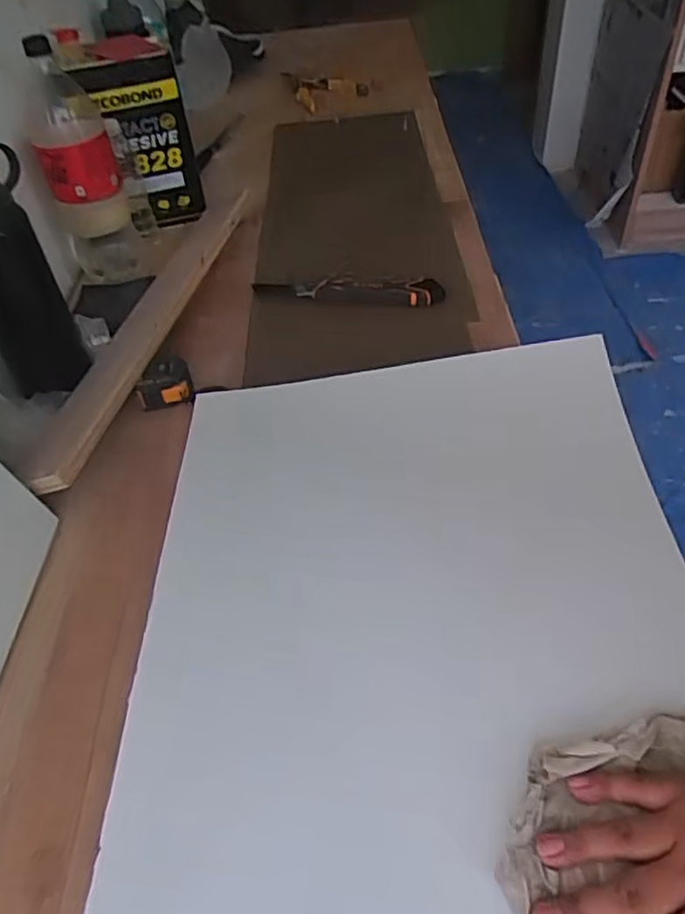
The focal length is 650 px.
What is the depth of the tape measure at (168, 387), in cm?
74.2
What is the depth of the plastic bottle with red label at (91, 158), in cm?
87.9
